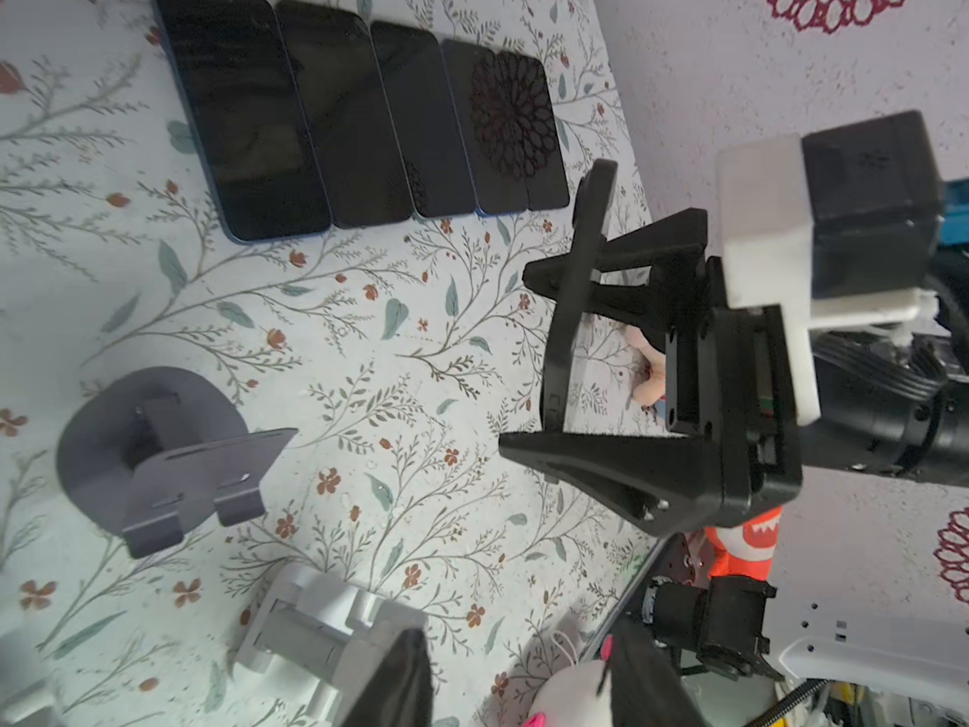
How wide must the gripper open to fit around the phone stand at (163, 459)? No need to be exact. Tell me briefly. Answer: The true width of the phone stand at (163, 459) is 4 in.
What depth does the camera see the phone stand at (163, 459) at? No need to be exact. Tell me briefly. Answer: The estimated depth of the phone stand at (163, 459) from the camera is 8 in.
